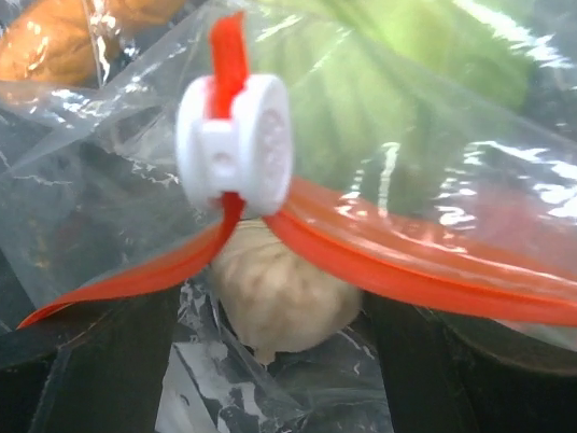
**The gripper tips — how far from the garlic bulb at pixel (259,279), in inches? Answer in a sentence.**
The distance separating the garlic bulb at pixel (259,279) from the fingertips is 1.1 inches.

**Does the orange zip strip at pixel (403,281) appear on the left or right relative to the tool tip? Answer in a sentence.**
Aligning the TCP with the orange zip strip at pixel (403,281) requires a shift to the right.

